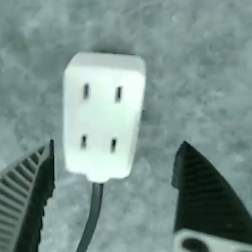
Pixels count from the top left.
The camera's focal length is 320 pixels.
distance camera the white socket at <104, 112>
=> 12.4 centimetres
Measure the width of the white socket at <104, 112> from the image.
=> 3.0 centimetres
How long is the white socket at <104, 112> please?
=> 5.5 centimetres
